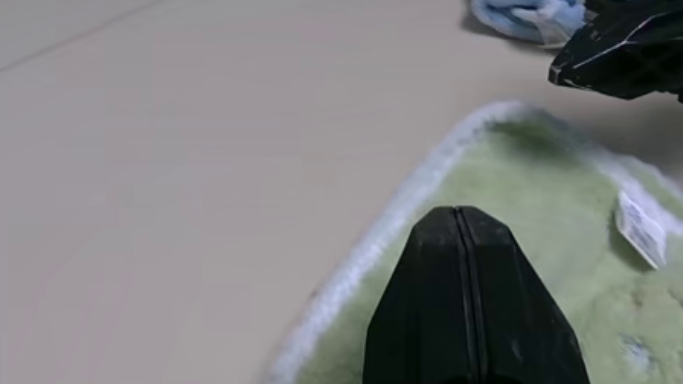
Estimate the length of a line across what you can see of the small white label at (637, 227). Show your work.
Physical size: about 2.4 cm
Edge pixels: (617, 207), (665, 255)
Size in the image = sqrt((665 - 617)^2 + (255 - 207)^2) = 68 px
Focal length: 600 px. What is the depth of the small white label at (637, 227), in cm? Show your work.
Distance from the camera = focal length * physical size / size in the image = 600 * 2.4 / 68 = 21.2 cm
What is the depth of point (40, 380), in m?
0.199
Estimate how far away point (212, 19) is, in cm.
40.6
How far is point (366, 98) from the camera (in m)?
0.342
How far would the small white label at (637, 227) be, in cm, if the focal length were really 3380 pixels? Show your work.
Distance from the camera = focal length * physical size / size in the image = 3380 * 2.4 / 68 = 119.3 cm
